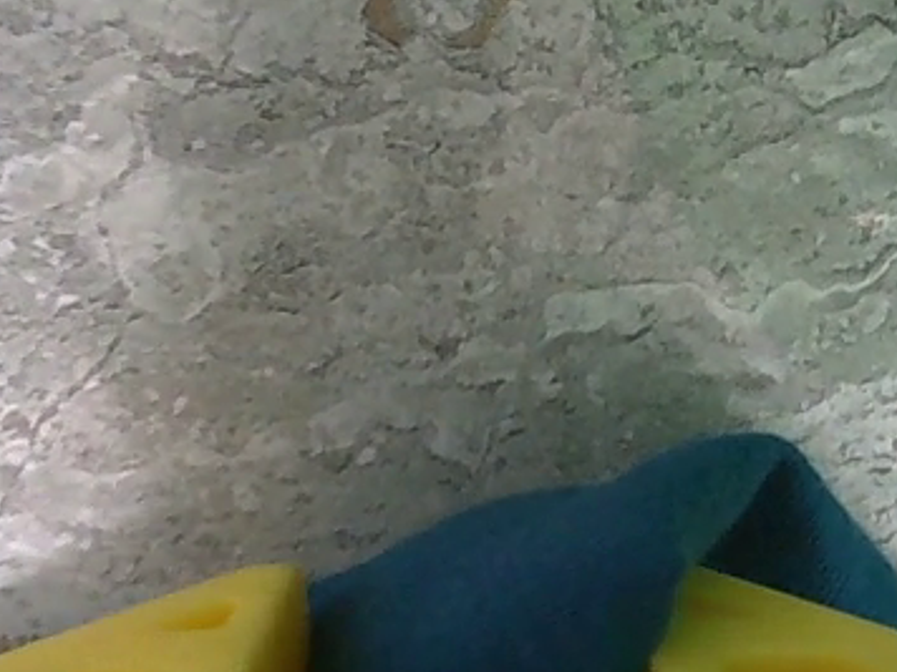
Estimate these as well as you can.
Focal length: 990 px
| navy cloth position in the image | (737, 509) |
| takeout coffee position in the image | No takeout coffee in view |
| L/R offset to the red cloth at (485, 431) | Not in this picture |
